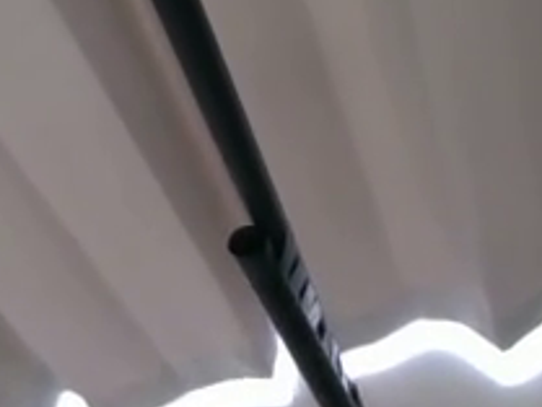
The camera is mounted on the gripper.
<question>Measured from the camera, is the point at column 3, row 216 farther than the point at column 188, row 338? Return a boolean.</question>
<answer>False</answer>
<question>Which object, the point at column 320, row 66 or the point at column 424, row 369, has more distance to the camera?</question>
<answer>The point at column 424, row 369.</answer>
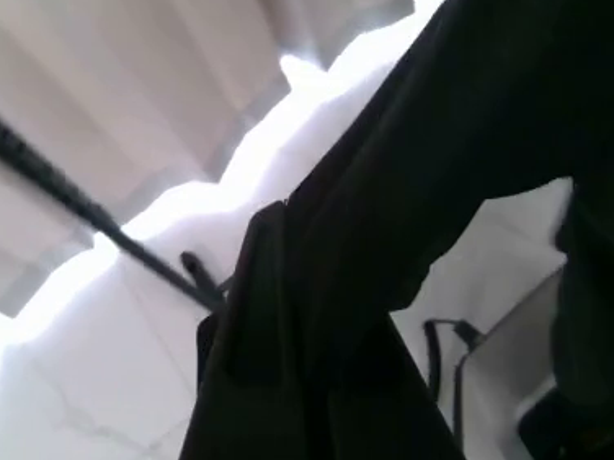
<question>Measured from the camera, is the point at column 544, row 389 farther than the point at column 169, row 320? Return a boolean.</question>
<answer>False</answer>
